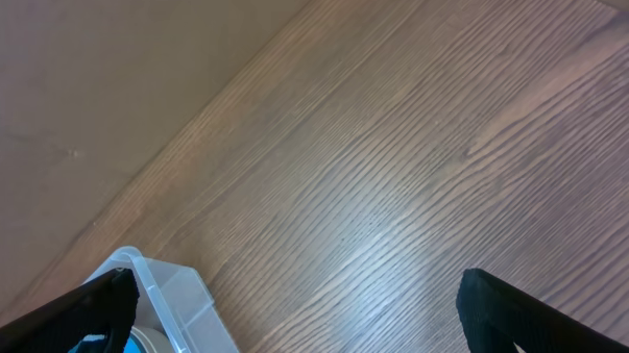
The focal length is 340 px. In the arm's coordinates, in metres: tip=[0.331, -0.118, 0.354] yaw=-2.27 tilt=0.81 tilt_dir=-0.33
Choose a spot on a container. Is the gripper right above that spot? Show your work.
Container: pixel (175, 310)
Spot straight below the gripper: (395, 277)
Error right in the picture ≈ -0.240 m
Error up in the picture ≈ -0.039 m
Picture right, in the arm's axes = (cos(yaw), sin(yaw)) = (cos(-2.27), sin(-2.27)) = (-0.644, -0.765)
Picture up, in the arm's axes = (-sin(yaw), cos(yaw)) = (0.765, -0.644)
Move = error right * picture right + error up * picture up = -0.240 * (-0.644, -0.765) + (-0.039) * (0.765, -0.644) = (0.125, 0.209) m
New position = tip + move = (0.331, -0.118) + (0.125, 0.209) = (0.456, 0.091) m
Distance to move = sqrt(0.125^2 + 0.209^2) = 0.244 m
Lined up (within 0.02 m)? 0.244 >= 0.02, so no
